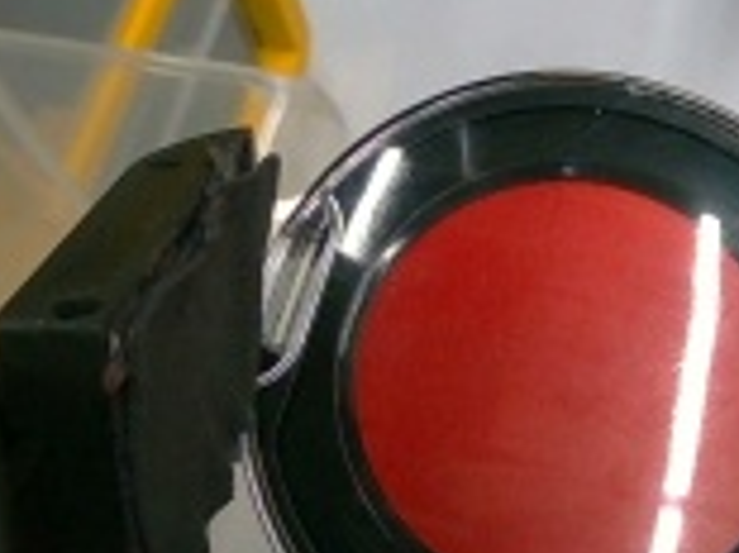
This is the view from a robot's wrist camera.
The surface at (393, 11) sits 17 in from the camera.
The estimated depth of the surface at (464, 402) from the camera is 3 in.
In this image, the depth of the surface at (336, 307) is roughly 3 in.
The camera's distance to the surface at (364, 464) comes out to 3 in.
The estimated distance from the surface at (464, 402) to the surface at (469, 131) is 1 in.
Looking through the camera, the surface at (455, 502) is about 3 in away.
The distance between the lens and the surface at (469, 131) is 4 in.
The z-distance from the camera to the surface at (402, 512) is 3 in.
